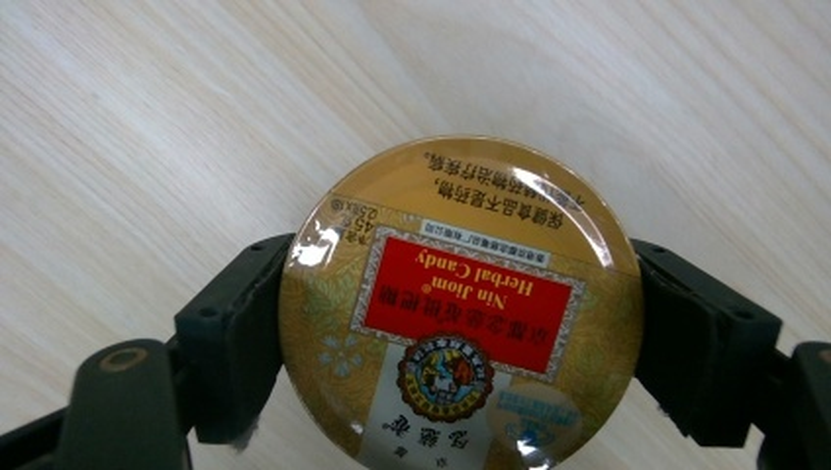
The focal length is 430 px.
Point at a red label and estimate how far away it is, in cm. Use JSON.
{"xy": [445, 292], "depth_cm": 7.1}
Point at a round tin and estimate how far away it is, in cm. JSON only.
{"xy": [463, 312], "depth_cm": 7.2}
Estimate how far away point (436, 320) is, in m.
0.07
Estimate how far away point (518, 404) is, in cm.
7.4
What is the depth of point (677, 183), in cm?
14.0
